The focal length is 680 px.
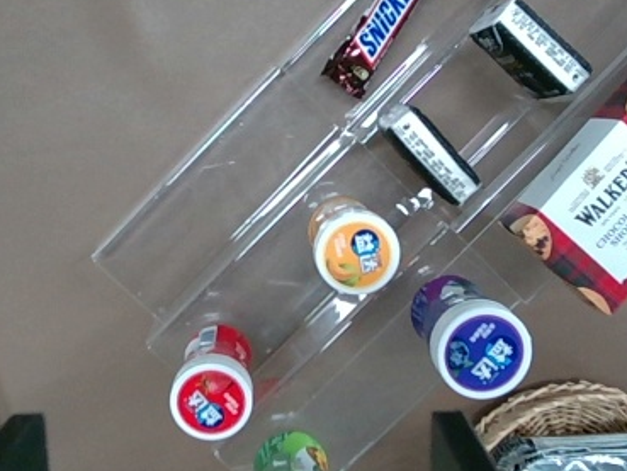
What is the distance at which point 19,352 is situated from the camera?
57.7 centimetres

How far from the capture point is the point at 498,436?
22.74 inches

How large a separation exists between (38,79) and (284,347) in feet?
0.99

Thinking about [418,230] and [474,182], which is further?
[418,230]

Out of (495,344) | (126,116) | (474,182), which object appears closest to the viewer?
(495,344)

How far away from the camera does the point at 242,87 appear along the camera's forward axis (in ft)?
1.80

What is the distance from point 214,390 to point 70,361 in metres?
0.22

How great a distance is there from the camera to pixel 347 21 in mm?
543

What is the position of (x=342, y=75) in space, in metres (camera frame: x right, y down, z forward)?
(0.022, -0.123, 0.511)

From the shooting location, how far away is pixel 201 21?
0.54 m

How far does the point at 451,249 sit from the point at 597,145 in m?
0.17

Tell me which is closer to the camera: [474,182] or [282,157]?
[474,182]

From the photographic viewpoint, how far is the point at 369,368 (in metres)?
0.59

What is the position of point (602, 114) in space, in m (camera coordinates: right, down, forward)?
(0.184, -0.078, 0.435)

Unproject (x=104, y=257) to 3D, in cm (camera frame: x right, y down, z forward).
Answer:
(-17.6, 1.9, 56.4)

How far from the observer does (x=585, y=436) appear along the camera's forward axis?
1.846ft

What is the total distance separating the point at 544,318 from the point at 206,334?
0.30 meters

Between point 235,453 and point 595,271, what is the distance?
0.33 metres

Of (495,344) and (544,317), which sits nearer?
(495,344)

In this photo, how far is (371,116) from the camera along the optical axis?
536mm

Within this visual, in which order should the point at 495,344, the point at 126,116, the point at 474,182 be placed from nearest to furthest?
the point at 495,344, the point at 474,182, the point at 126,116

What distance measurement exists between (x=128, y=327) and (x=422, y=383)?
0.26 m

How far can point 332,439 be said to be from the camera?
23.19 inches
